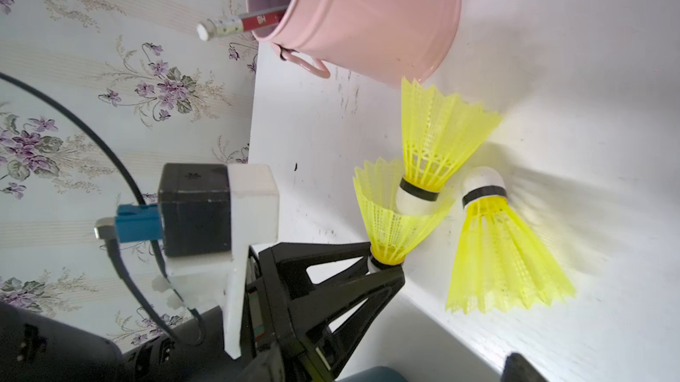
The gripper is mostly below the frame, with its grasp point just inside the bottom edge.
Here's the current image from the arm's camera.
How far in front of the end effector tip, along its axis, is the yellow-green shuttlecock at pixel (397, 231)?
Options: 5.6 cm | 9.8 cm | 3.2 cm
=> 9.8 cm
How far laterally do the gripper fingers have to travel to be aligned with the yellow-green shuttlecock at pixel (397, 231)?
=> 0.8 cm to the right
